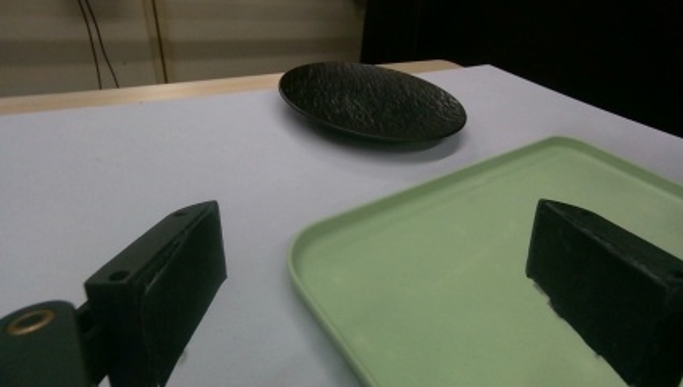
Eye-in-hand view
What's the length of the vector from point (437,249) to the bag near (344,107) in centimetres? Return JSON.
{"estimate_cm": null}

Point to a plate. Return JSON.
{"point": [371, 100]}

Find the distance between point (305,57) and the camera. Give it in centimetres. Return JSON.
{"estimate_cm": 177.1}

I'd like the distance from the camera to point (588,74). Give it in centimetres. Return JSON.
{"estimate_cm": 87.7}

